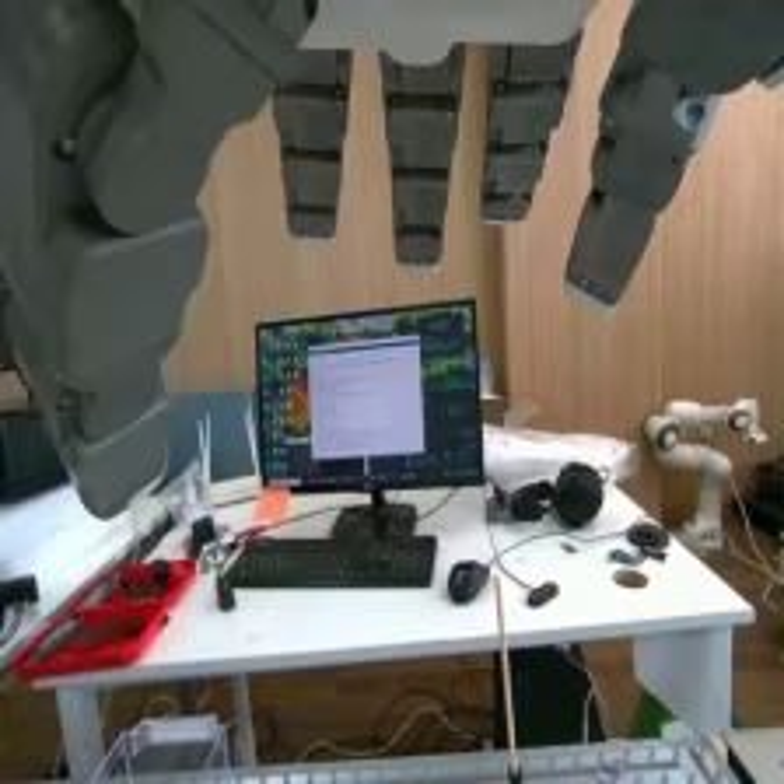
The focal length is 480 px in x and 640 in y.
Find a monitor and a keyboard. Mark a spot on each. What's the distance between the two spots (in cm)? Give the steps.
Monitor: at (376, 400), depth ≈ 113.6 cm
Keyboard: at (267, 561), depth ≈ 104.0 cm
Gap in the image plane ≈ 35.0 cm
Depth gap = 113.6 - 104.0 = 9.6 cm
Total distance = sqrt(gap in the image plane^2 + depth gap^2) = sqrt(35.0^2 + 9.6^2) = 36.3 cm
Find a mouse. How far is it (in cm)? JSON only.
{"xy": [467, 579], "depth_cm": 87.2}
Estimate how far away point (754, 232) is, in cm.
265.9
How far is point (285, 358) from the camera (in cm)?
117.2
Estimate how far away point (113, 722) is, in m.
1.737
